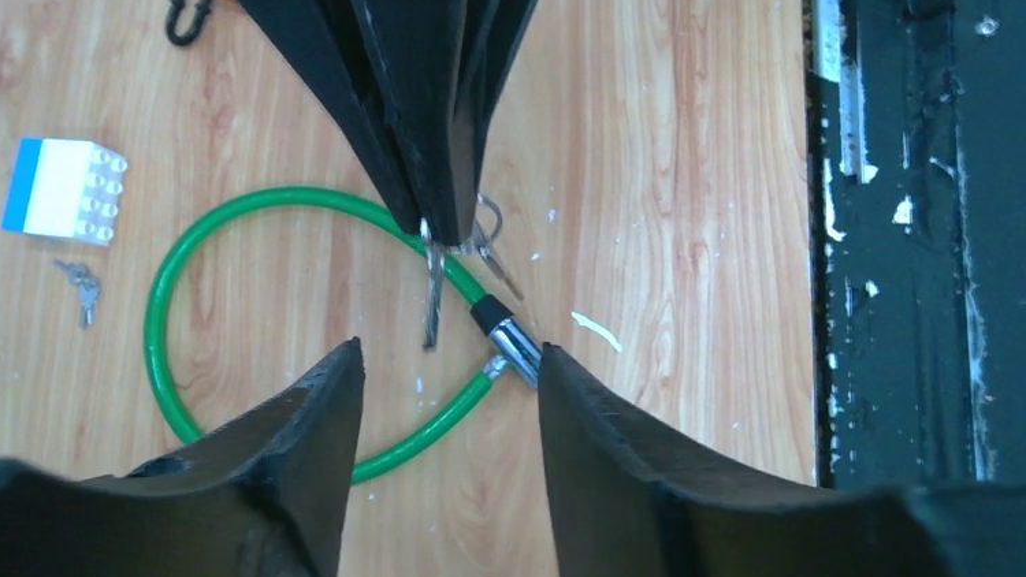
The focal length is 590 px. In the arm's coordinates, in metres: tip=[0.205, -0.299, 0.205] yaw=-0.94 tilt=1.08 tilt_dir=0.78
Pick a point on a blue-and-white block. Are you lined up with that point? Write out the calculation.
Blue-and-white block: at (64, 190)
Going straight down, the gripper lands at: (539, 371)
Offset right in the picture ≈ -0.299 m
Offset up in the picture ≈ 0.111 m
Picture right, in the arm's axes = (cos(yaw), sin(yaw)) = (cos(-0.94), sin(-0.94)) = (0.590, -0.808)
Picture up, in the arm's axes = (-sin(yaw), cos(yaw)) = (0.808, 0.590)
Move = offset right × picture right + offset up × picture up = -0.299 × (0.590, -0.808) + 0.111 × (0.808, 0.590) = (-0.087, 0.307) m
Target = tip + move = (0.205, -0.299) + (-0.087, 0.307) = (0.118, 0.008) m
Length of the move = √((-0.087)² + 0.307²) = 0.319 m
Lined up (within 0.02 m)? 0.319 ≥ 0.02, so no
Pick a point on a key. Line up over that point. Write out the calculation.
Key: at (89, 286)
Going straight down, the gripper lands at: (539, 371)
Offset right in the picture ≈ -0.303 m
Offset up in the picture ≈ 0.053 m
Picture right, in the arm's axes = (cos(yaw), sin(yaw)) = (cos(-0.94), sin(-0.94)) = (0.590, -0.808)
Picture up, in the arm's axes = (-sin(yaw), cos(yaw)) = (0.808, 0.590)
Move = offset right × picture right + offset up × picture up = -0.303 × (0.590, -0.808) + 0.053 × (0.808, 0.590) = (-0.136, 0.276) m
Target = tip + move = (0.205, -0.299) + (-0.136, 0.276) = (0.069, -0.023) m
Length of the move = √((-0.136)² + 0.276²) = 0.308 m
Already lined up (within 0.02 m)? 0.308 ≥ 0.02, so no
